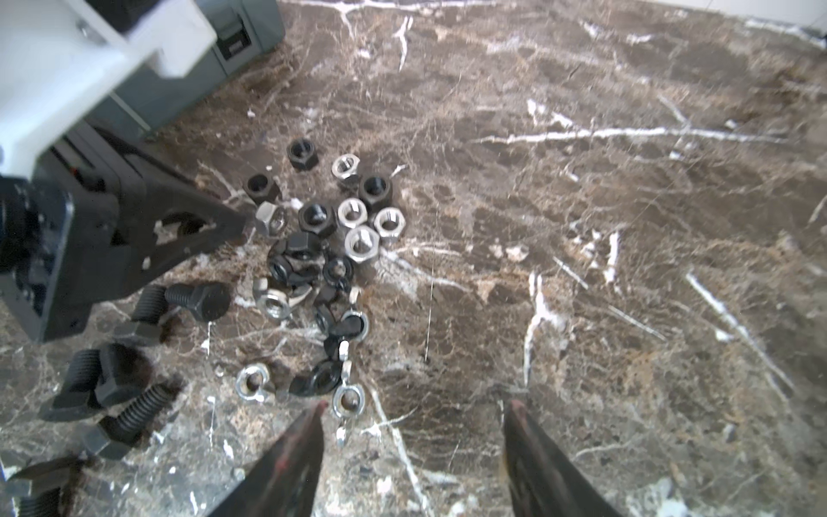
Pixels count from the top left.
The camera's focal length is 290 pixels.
Check whether the end effector's approach axis comes within 2 inches of the black nut at (303, 157). (yes/no)
no
Check whether the end effector's approach axis comes within 0.9 inches of the silver nut at (363, 238). (yes/no)
no
please estimate depth for the black screw at (205, 298)
No need to be exact. Don't use digits.
seven inches
By how much should the gripper move forward to bring its tips level with the black nut at (303, 157)? No need to be exact. Don't use digits.
seven inches
Still short of the silver nut at (363, 238) after the jaws advance 3 inches straight ahead? (yes/no)
yes
left/right distance from the fingertips to the black screw at (205, 298)
No need to be exact. Don't use digits.
five inches left
